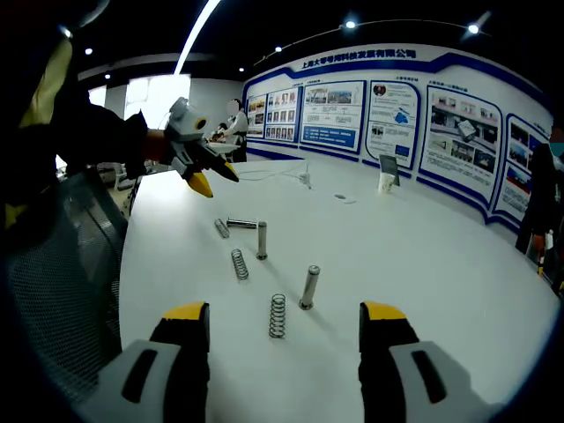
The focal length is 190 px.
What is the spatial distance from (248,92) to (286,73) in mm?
1478

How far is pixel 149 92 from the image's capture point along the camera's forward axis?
255.6 cm

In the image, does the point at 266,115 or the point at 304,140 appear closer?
the point at 304,140

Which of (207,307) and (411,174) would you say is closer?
(207,307)

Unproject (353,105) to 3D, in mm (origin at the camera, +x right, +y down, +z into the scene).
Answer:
(905, -1483, 2005)

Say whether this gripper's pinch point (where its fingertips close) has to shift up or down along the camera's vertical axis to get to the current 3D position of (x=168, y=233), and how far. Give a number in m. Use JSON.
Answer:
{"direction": "up", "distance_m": 0.032}

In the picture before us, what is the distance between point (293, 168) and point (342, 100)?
6.329ft

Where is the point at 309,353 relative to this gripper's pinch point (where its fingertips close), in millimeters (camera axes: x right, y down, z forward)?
(20, 69, 17)

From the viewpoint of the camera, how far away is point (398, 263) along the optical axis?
283 millimetres

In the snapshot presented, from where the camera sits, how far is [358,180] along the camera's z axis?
88.3 cm

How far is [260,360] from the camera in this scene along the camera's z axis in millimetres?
132

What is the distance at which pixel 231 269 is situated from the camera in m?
0.247

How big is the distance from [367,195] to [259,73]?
4.335 metres

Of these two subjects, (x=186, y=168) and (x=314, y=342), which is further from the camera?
(x=186, y=168)

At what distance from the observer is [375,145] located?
6.475 ft

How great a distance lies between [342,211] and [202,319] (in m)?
0.449

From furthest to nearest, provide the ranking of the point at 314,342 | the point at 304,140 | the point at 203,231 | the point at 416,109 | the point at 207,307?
the point at 304,140 → the point at 416,109 → the point at 203,231 → the point at 314,342 → the point at 207,307

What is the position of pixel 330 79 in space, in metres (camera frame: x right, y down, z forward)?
(0.665, -2.047, 2.139)

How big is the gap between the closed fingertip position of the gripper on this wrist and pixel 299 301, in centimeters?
9.0

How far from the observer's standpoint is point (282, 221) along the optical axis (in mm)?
396

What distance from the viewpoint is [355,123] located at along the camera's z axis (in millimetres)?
2090

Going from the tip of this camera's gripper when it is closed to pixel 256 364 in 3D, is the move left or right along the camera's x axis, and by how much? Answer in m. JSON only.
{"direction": "left", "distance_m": 0.030}

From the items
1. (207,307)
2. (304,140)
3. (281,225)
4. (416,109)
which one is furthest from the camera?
(304,140)

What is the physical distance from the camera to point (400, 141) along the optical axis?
66.74 inches

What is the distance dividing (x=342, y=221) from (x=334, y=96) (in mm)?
2552

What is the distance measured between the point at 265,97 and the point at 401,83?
9.347ft

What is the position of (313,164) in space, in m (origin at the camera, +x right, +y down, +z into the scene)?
(0.188, -0.358, 1.200)
